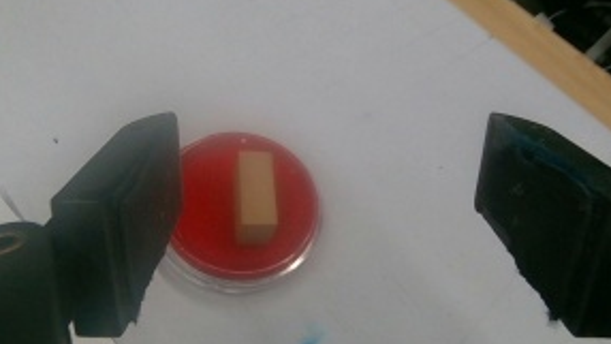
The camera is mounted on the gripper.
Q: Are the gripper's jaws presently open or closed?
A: The gripper's jaws are open.
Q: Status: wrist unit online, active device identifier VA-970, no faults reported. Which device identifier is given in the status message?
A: The device identifier given is VA-970.
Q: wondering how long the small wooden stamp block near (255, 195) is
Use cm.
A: 3.9 cm
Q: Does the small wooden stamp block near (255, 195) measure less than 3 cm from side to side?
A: yes
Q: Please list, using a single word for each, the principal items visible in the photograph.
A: Gripper, dish, block, table
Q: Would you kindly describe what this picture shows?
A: The picture shows a light wooden block resting on a round red dish with a clear rim, set on a white surface between two dark gripper fingers.
